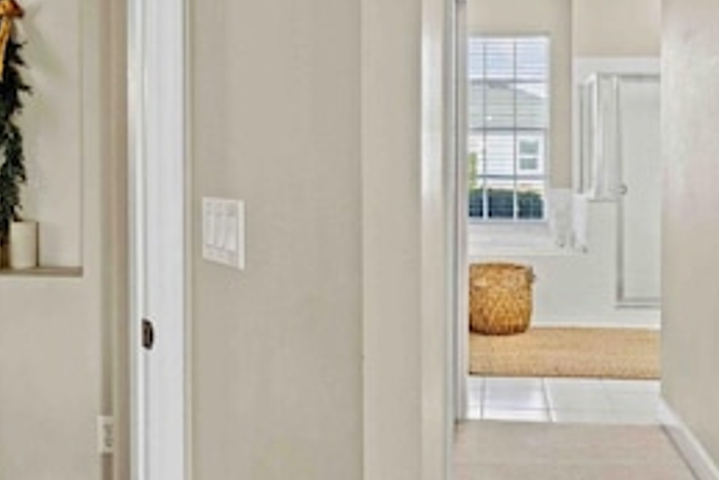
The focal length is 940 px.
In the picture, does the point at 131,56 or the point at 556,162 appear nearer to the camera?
the point at 131,56

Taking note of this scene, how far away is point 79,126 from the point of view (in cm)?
311

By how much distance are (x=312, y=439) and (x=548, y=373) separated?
13.8 ft

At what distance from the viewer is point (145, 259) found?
1.89 meters

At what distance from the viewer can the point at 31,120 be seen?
313 centimetres

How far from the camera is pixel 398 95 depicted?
4.72 ft

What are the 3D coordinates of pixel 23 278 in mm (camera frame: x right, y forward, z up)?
(-1009, 2951, -109)

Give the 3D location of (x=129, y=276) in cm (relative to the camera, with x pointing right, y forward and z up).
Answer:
(-46, 196, -7)

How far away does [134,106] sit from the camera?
187 centimetres

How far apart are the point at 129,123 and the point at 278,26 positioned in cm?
46

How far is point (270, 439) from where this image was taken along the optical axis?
66.8 inches

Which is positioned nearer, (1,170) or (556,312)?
(1,170)

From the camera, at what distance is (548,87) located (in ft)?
27.4

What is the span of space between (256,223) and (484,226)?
7.03m

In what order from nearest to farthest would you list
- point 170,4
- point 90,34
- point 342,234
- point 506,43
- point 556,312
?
point 342,234 → point 170,4 → point 90,34 → point 556,312 → point 506,43

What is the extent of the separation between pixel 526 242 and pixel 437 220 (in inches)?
247

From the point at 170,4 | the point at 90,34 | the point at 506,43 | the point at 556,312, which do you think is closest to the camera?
the point at 170,4

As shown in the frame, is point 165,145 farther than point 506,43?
No

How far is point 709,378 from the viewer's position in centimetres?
355

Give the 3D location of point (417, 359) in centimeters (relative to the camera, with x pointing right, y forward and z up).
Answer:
(9, 150, -18)

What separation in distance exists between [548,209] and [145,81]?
22.9 ft

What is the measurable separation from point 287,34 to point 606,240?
5.85m

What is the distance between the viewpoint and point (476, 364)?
227 inches
